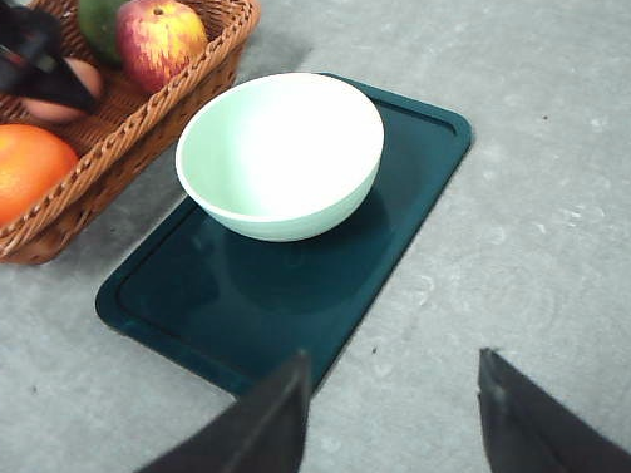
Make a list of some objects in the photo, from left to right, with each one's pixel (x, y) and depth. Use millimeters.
1. brown egg: [49, 112]; 432 mm
2. dark green tray: [227, 308]; 362 mm
3. light green bowl: [290, 156]; 418 mm

